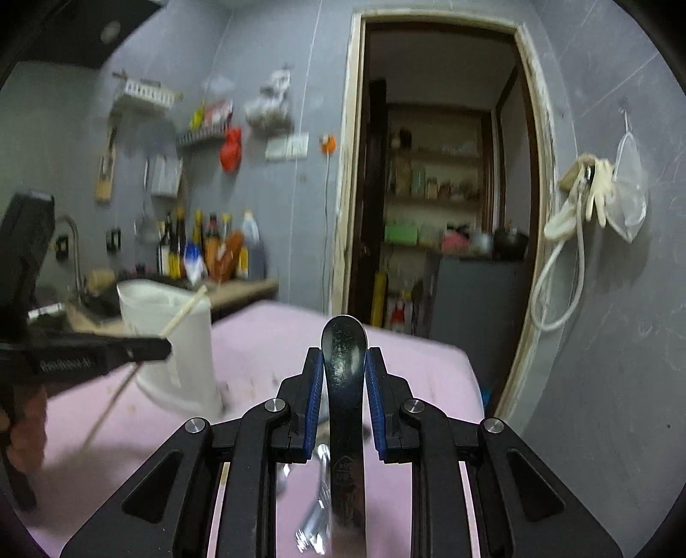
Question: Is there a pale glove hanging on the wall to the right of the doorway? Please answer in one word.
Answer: Yes

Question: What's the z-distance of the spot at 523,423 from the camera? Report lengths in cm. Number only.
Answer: 76.1

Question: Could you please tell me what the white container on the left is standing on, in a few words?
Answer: On the pink tabletop

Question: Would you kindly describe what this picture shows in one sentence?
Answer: A black gripper holds a dark, shiny, round-ended object above a table in a grey-walled kitchen, with bottles on a counter and an open doorway leading to shelves behind.

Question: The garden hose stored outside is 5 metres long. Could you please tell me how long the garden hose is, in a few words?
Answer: 5 metres

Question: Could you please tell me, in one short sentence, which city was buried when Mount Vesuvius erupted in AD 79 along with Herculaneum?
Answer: Pompeii was buried along with Herculaneum.

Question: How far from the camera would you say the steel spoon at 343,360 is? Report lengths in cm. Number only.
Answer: 11.8

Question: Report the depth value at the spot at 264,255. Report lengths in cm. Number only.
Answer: 93.5

